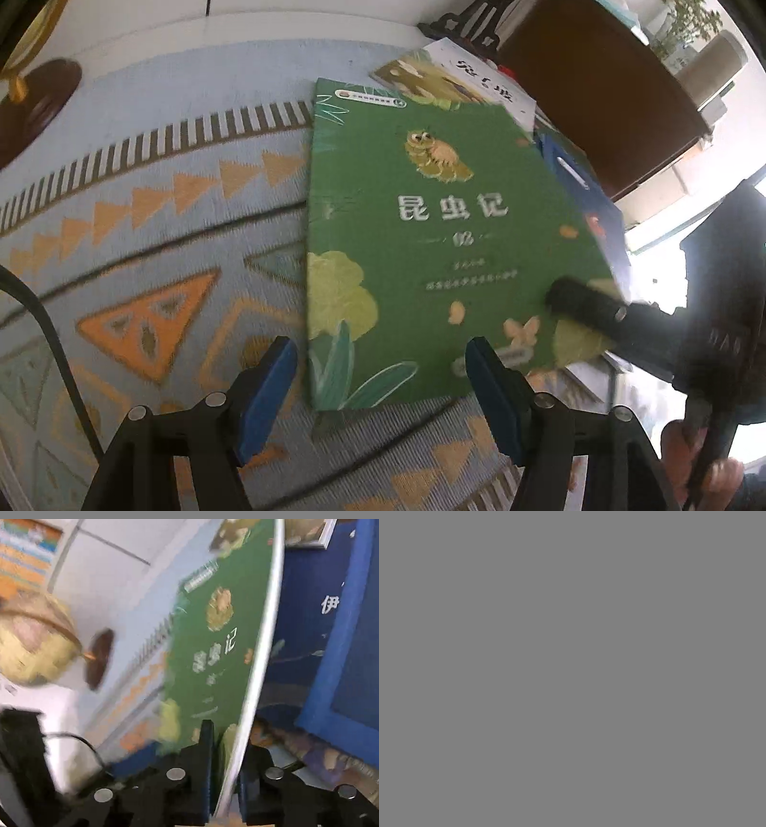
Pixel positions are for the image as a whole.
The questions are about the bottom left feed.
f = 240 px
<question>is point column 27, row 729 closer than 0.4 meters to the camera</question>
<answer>Yes.</answer>
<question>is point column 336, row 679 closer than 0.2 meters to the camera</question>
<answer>Yes.</answer>
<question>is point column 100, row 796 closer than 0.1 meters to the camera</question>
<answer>Yes.</answer>
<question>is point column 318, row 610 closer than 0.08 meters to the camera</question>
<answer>No.</answer>
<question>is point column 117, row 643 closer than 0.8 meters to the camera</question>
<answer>Yes.</answer>
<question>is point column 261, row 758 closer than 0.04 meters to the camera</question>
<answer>No.</answer>
